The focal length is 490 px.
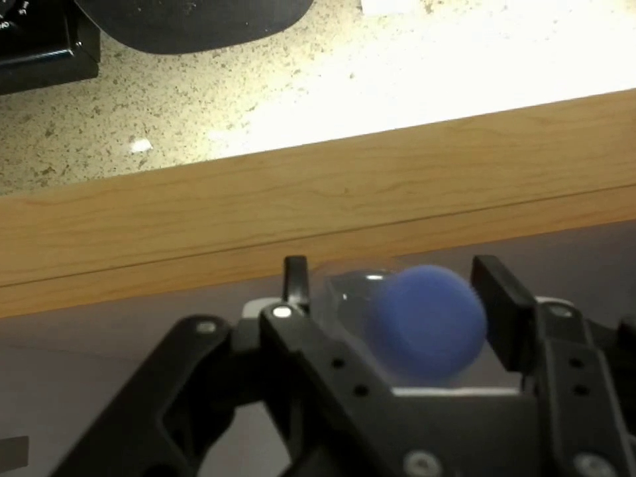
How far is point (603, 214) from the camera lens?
0.750ft

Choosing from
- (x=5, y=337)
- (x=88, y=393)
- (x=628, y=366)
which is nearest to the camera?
(x=628, y=366)

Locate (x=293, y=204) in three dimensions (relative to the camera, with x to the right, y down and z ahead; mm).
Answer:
(-12, -17, 241)

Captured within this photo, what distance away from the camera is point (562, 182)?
234 mm

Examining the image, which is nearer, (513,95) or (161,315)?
(161,315)

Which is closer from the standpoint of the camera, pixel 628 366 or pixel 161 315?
pixel 628 366

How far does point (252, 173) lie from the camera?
9.79 inches

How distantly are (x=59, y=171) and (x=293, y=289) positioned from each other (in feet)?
1.746

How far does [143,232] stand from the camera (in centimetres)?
24.3

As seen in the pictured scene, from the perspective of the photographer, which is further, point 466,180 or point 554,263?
point 554,263

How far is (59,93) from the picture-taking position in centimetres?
59.8

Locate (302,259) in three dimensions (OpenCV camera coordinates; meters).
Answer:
(-0.005, 0.007, 0.160)

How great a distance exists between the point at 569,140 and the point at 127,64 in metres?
0.542

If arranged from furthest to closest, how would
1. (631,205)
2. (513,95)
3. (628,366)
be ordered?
(513,95) → (631,205) → (628,366)

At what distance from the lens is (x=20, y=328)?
257 millimetres

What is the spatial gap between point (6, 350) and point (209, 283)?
0.501ft

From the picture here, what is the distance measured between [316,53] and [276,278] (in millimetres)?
438

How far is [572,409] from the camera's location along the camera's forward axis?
0.084 m

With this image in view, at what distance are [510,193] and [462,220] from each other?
0.027 meters

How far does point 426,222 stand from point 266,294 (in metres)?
0.091

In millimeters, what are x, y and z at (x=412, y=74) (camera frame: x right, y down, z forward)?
(113, -196, 585)

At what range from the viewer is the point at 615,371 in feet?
0.380

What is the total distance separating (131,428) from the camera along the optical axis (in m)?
0.084
